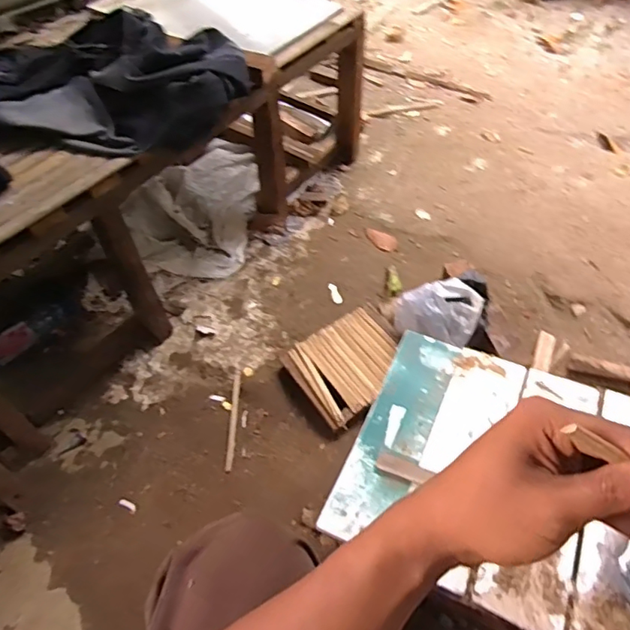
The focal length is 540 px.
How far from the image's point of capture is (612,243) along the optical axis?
51.08 inches

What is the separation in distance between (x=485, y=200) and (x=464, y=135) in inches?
13.95

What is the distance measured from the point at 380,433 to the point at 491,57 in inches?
81.40

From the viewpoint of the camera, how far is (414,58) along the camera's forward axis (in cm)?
218.9

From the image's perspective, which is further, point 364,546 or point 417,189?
point 417,189

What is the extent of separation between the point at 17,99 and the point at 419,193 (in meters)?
1.010

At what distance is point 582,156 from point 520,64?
776 millimetres

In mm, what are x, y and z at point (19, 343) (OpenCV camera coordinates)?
(-644, 52, 1227)

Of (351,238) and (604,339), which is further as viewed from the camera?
(351,238)

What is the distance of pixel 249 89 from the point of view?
3.401 ft

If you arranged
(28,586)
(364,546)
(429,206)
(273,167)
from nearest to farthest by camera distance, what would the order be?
1. (364,546)
2. (28,586)
3. (273,167)
4. (429,206)

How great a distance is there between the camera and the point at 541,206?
1.420 metres

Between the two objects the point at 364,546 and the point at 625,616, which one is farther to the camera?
the point at 625,616

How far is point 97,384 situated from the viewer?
1157 mm

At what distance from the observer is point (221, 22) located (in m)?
1.298

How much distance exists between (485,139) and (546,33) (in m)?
1.070

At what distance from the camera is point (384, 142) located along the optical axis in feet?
5.695

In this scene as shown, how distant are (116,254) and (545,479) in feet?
3.034

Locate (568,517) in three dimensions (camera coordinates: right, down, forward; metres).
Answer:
(0.121, 0.094, 0.260)

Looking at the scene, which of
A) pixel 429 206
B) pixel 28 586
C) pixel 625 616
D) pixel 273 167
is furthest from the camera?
pixel 429 206

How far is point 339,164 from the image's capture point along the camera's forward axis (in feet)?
5.325

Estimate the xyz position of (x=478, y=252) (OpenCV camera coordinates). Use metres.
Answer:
(0.417, -0.166, 1.325)

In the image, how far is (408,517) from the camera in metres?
0.298
